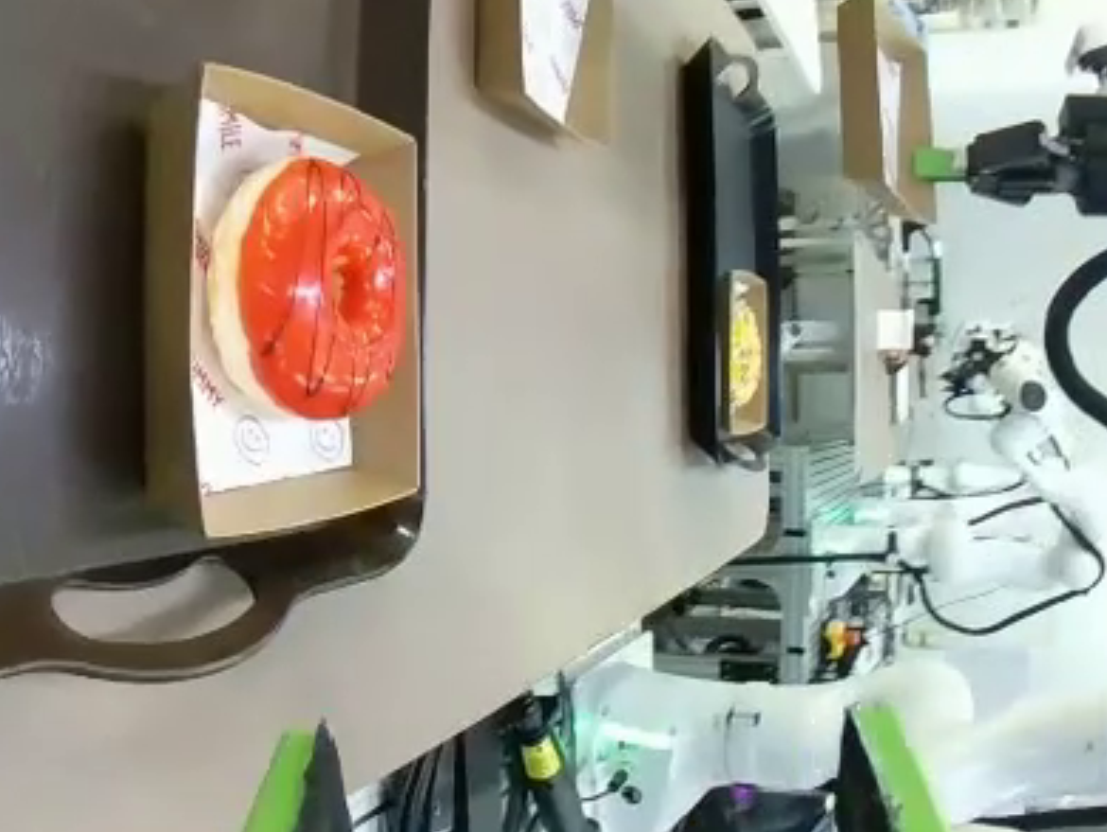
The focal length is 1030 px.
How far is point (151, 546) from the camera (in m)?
0.313
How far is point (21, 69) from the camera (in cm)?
25.7
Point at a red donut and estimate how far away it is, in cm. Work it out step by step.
Pixel: (307, 256)
Opposite edges: (306, 160), (306, 416)
Apparent span = 416 − 160 = 256 px
Physical span ≈ 8.7 cm
Depth = focal length × physical span / apparent span = 1030 × 8.7 / 256 = 35.0 cm
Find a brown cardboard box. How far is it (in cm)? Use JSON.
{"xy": [381, 475], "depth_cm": 40.5}
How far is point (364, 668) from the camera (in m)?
0.433
